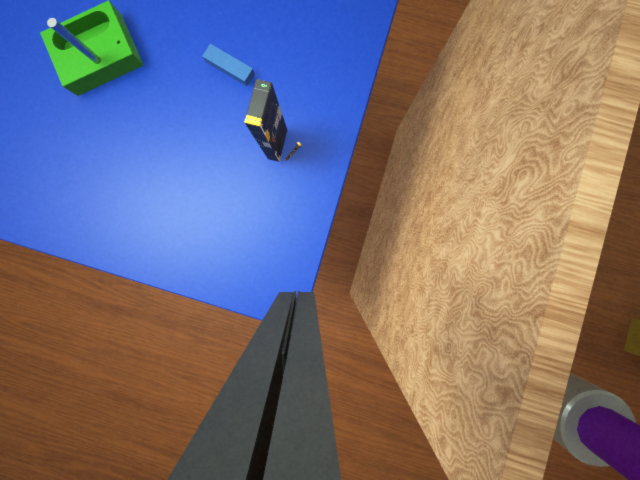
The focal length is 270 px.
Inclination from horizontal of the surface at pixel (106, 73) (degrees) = 90
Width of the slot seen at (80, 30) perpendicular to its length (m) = 0.032
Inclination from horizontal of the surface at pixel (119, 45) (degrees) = 1
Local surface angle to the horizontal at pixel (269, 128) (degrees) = 90
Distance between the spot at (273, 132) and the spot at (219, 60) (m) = 0.155
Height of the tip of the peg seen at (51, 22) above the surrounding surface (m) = 0.059
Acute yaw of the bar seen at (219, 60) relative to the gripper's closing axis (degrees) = 31
